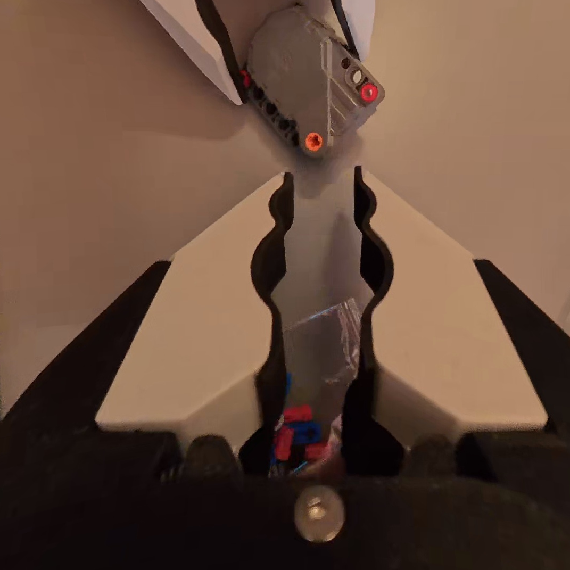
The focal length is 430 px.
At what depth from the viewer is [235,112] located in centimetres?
16.8

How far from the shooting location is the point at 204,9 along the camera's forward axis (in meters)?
0.13

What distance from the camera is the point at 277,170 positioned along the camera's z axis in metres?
0.17

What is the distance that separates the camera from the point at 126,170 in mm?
169

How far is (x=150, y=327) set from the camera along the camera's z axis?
0.08 meters

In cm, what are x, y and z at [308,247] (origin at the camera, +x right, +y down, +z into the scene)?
(1.0, -1.6, 16.9)

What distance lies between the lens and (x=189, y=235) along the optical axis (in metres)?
0.17

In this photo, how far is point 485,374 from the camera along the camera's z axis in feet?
0.23

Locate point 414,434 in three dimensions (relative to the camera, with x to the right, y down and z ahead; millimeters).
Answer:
(21, 23, 73)

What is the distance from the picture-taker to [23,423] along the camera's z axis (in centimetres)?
7.0

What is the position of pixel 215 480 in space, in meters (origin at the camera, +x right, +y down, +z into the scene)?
(-0.008, 0.023, 0.058)

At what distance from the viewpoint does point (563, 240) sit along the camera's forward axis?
16.7 cm
